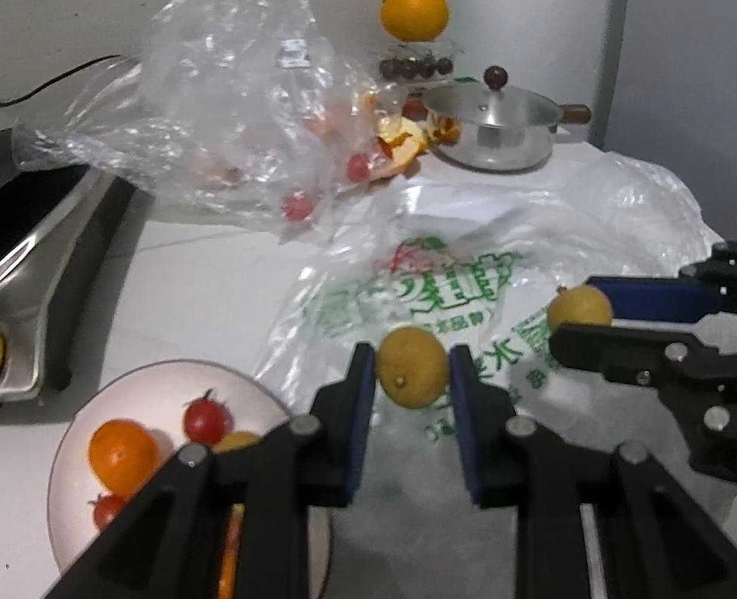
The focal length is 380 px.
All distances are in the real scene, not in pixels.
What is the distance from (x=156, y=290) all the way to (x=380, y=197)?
21.4cm

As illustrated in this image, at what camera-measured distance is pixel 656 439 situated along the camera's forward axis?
163 mm

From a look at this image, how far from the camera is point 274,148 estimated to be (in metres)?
0.291

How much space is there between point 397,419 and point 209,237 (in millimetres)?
254

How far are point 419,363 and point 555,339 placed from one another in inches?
1.98

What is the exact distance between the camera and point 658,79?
1.213 ft

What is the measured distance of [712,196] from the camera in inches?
14.37

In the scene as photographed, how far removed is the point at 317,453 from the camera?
79mm

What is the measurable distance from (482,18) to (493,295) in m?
0.580

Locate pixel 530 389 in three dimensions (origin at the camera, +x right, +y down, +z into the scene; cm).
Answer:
(9.6, 5.6, 20.5)

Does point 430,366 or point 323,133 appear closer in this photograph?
point 430,366

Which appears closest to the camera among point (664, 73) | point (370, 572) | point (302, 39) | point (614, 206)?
point (370, 572)

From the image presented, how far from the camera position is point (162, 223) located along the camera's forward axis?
36.5 centimetres

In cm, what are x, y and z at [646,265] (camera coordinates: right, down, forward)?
(20.1, -2.0, 21.5)

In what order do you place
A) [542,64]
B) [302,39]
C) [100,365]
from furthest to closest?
[542,64] > [302,39] > [100,365]

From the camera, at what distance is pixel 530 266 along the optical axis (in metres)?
0.266

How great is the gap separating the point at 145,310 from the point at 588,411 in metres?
0.336

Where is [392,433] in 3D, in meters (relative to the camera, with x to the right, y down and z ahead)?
(0.012, 0.074, 0.196)

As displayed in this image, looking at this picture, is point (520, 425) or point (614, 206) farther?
point (614, 206)

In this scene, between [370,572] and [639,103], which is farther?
[639,103]

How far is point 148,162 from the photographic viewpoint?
0.300 meters

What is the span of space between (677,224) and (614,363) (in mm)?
178

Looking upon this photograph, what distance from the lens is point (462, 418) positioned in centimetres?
9.1
